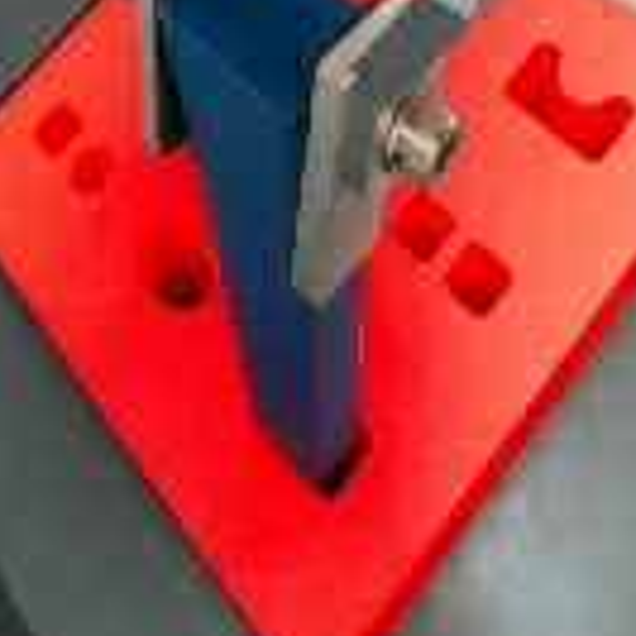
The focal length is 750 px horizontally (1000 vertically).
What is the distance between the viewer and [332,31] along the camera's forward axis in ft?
0.385

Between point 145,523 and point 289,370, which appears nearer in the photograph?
point 289,370

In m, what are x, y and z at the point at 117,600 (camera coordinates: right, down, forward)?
(-0.079, 0.084, 0.288)

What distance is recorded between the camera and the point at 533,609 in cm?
28.0

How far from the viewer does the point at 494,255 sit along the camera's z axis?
0.907 feet

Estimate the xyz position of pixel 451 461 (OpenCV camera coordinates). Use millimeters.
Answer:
(42, 35, 250)

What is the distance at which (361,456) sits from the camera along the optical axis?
264 mm

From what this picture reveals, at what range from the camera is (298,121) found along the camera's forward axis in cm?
12.1

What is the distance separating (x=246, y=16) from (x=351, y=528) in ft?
0.488

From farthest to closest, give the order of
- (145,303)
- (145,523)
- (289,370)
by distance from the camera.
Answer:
1. (145,523)
2. (145,303)
3. (289,370)

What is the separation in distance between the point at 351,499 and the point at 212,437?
0.163ft

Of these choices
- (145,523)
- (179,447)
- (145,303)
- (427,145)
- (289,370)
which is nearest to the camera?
(427,145)

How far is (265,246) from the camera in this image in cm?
15.6

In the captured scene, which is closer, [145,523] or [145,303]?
[145,303]

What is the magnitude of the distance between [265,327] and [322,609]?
0.082m

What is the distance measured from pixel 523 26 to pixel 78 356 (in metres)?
0.198

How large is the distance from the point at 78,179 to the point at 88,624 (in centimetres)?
13.7

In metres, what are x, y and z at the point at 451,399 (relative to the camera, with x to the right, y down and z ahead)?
(0.043, 0.020, 0.258)

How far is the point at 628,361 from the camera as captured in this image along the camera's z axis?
31.0cm

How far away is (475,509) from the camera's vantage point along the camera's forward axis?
0.288m

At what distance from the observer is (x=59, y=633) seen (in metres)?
0.284

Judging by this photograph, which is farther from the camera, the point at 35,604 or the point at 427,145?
the point at 35,604

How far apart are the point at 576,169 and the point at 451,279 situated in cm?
5.3
